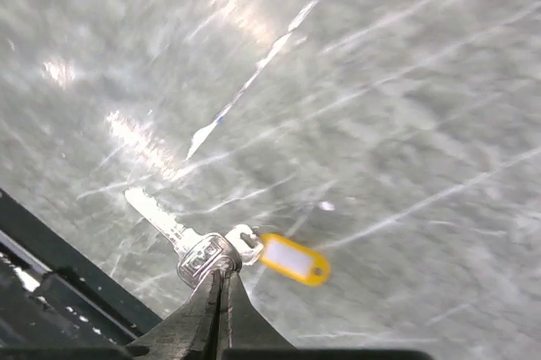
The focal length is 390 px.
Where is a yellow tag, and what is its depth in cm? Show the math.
Location: (288, 258)
Edges: (264, 247), (328, 275)
Span in the image = √((328 - 264)² + (275 - 247)²) = 70 px
True span ≈ 4.4 cm
Depth = focal length × true span / span in the image = 390 × 4.4 / 70 = 24.5 cm
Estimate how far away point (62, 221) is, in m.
0.258
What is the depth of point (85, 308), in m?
0.276
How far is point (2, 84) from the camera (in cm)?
23.6
